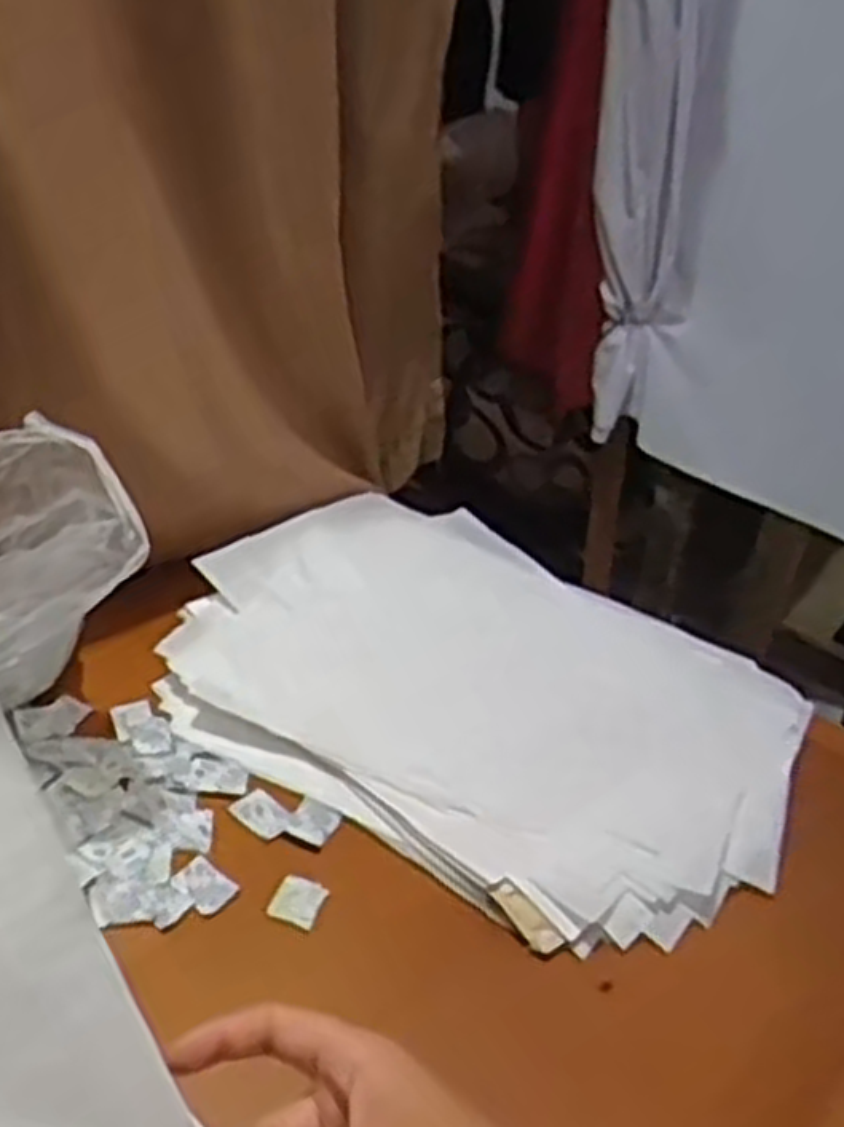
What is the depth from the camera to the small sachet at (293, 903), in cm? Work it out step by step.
Edges: (308, 878), (286, 924)
True size across the line of sight: about 3.3 cm
Apparent size = sqrt((308 - 286)^2 + (924 - 878)^2) = 51 px
Focal length: about 1190 px
Depth = focal length * true size / apparent size = 1190 * 3.3 / 51 = 77.0 cm
